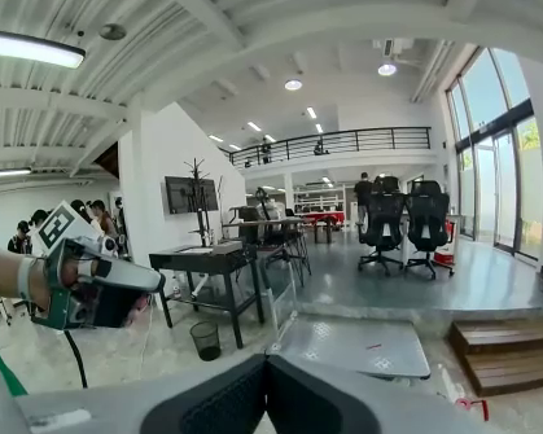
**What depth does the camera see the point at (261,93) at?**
711cm.

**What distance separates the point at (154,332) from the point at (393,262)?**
310cm.

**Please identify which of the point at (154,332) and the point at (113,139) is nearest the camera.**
The point at (154,332).

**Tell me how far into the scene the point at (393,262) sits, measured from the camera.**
238cm.

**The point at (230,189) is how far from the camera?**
519cm.

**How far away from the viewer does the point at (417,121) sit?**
579cm.

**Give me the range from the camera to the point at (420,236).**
198cm.

